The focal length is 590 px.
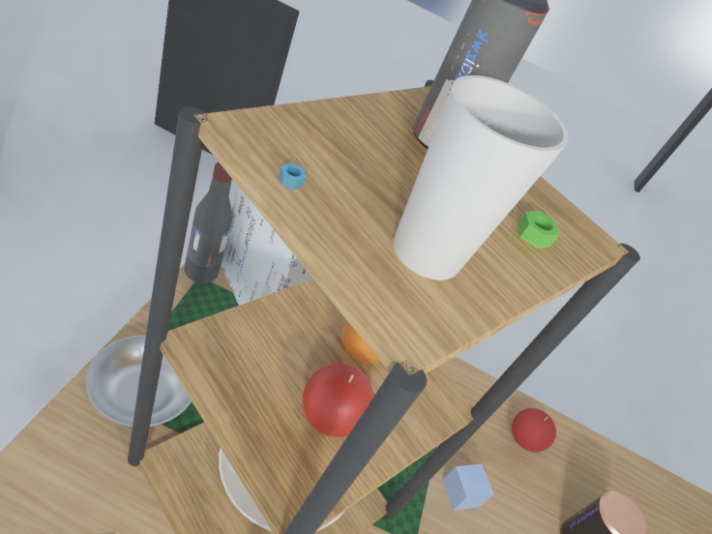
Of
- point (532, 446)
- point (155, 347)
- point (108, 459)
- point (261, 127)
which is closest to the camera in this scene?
point (261, 127)

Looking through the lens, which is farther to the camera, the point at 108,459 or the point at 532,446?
the point at 532,446

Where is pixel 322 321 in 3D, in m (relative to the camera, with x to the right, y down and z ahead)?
(-0.038, 0.063, 0.681)

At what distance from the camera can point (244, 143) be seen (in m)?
0.415

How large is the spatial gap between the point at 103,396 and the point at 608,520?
721mm

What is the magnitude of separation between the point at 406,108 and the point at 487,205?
22.9cm

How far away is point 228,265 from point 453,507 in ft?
1.748

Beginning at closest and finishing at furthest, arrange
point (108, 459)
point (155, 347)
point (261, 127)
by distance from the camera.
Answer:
1. point (261, 127)
2. point (155, 347)
3. point (108, 459)

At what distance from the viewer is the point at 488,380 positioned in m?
1.088

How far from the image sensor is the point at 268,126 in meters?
0.440

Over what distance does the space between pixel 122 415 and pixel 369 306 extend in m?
0.590

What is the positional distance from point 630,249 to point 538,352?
0.135 metres

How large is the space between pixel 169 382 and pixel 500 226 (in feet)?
1.967

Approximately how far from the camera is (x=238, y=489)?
770 millimetres

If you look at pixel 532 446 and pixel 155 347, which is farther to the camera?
pixel 532 446

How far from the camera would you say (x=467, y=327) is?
0.363 metres

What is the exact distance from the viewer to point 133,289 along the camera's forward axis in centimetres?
200.7

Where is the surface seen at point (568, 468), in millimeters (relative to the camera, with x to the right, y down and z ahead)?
(360, 342, 1011)

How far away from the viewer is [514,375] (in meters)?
0.599

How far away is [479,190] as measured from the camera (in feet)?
1.061

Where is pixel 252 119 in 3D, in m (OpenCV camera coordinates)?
(-0.077, -0.110, 0.439)

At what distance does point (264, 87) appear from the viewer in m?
2.347

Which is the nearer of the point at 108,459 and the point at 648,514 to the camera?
the point at 108,459
